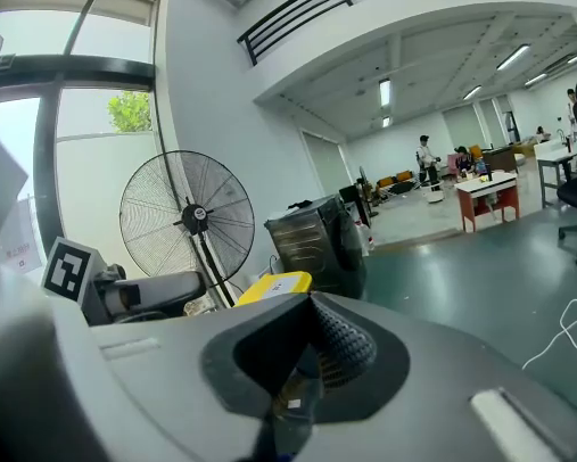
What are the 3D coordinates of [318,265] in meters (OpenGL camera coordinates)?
(0.214, -0.259, -1.254)

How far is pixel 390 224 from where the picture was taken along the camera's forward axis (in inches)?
128.65

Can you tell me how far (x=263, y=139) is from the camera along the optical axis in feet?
6.658

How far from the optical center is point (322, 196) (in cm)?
315.7

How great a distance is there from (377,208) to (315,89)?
3.943 metres

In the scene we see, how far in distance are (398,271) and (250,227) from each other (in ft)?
4.432

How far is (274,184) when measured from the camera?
2.067 m

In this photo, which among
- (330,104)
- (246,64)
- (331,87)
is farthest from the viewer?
(330,104)

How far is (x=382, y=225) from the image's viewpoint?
3.383 m

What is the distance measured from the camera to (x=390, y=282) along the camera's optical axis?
4.297 feet

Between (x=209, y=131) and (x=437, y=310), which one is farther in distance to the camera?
(x=209, y=131)

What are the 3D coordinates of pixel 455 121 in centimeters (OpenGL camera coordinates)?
(590.0, 381.3, -362.3)

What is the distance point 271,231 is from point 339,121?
177.68 inches

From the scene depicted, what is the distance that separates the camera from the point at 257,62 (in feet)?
6.100

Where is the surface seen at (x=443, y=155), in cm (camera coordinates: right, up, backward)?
(558.1, 264.7, -435.4)

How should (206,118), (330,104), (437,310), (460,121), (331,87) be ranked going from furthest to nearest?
(460,121), (330,104), (331,87), (206,118), (437,310)

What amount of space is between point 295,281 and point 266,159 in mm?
1636

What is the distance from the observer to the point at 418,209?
10.801ft

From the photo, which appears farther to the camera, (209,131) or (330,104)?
(330,104)

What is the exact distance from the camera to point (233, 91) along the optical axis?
1.677m

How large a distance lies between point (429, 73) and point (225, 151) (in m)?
4.355

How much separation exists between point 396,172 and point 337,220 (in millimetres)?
5975

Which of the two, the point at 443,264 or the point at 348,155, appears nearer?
the point at 443,264
